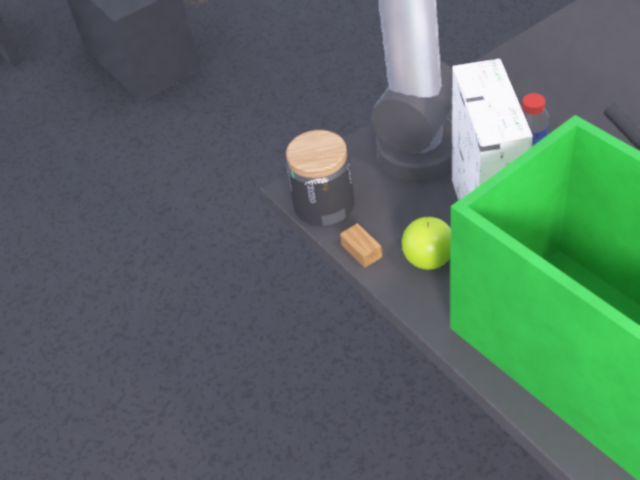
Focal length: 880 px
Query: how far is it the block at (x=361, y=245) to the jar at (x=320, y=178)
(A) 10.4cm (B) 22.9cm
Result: A
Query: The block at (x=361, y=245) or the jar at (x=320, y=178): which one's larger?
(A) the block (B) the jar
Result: B
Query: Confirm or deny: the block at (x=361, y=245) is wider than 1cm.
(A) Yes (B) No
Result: A
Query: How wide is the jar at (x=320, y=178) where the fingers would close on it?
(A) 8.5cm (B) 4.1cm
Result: A
